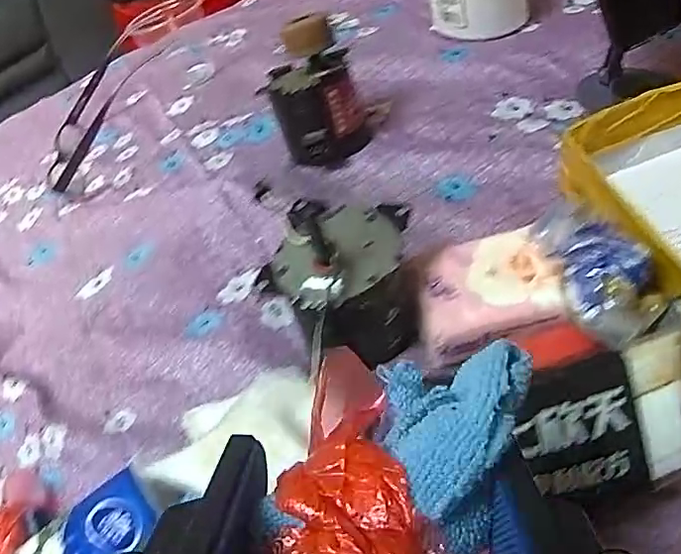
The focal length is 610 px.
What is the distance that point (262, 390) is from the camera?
0.226 metres

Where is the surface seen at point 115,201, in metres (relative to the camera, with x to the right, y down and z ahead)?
(-0.174, -0.059, 0.447)

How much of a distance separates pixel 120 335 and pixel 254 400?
0.510 ft

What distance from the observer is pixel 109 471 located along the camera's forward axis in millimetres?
275

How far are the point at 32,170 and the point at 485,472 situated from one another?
0.560 metres

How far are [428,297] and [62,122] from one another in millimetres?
494

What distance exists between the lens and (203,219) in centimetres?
38.6

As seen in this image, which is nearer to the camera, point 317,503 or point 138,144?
point 317,503

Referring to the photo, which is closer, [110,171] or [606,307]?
[606,307]

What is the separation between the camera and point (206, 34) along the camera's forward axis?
2.093ft

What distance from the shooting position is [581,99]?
15.26 inches

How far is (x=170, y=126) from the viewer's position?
0.506m

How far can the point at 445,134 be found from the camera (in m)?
0.393

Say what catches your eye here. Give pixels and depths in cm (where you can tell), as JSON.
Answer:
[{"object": "crumpled red plastic bag", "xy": [366, 547], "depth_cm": 9.1}, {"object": "black gadget", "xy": [346, 270], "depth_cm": 26.0}, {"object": "box", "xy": [633, 220], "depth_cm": 25.0}, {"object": "blue-white pack", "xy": [98, 527], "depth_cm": 20.8}, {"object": "white cloth", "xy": [247, 428]}, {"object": "blue knitted cloth", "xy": [445, 448], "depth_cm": 10.1}]

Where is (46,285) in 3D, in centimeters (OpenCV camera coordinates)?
(-21.0, 0.5, 39.9)

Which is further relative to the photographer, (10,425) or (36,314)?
(36,314)

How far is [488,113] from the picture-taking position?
0.398 m

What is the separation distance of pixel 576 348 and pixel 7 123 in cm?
68.5
